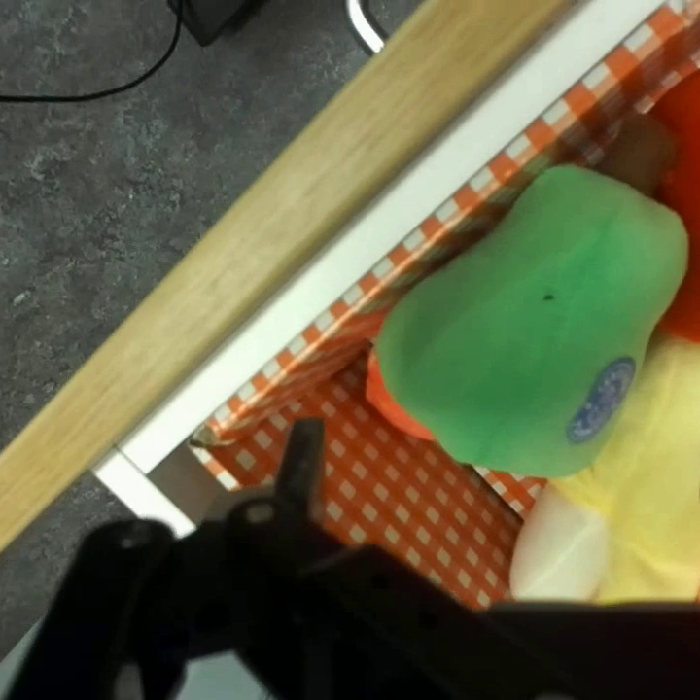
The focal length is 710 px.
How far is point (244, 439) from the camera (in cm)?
21.8
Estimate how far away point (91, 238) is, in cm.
114.6
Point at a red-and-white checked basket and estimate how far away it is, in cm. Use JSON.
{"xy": [415, 495], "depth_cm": 25.9}
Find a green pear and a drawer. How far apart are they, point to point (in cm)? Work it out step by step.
Green pear: at (528, 321), depth ≈ 16.6 cm
Drawer: at (240, 262), depth ≈ 15.4 cm
Gap across the image ≈ 6.6 cm
Depth gap = 16.6 - 15.4 = 1.2 cm
Distance = sqrt(gap across the image^2 + depth gap^2) = sqrt(6.6^2 + 1.2^2) = 6.7 cm
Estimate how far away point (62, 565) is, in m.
1.422
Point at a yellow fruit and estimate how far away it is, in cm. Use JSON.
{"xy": [664, 495], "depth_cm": 22.4}
